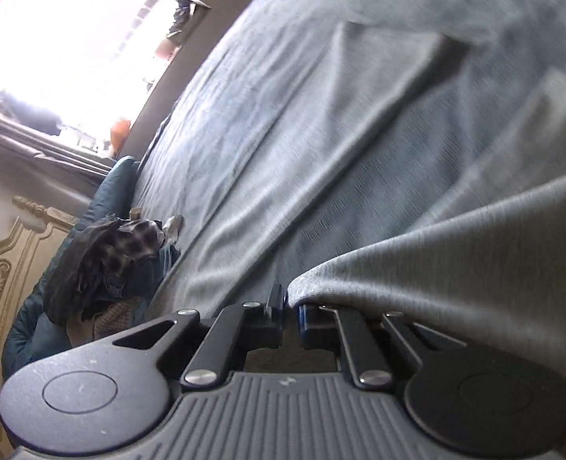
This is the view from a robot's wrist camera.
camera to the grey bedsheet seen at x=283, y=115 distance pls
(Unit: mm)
372 mm
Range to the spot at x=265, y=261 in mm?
291 mm
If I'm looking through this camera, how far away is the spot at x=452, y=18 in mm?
195 mm
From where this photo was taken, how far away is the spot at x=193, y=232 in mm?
473 mm
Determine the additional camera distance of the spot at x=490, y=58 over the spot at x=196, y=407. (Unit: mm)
107 mm
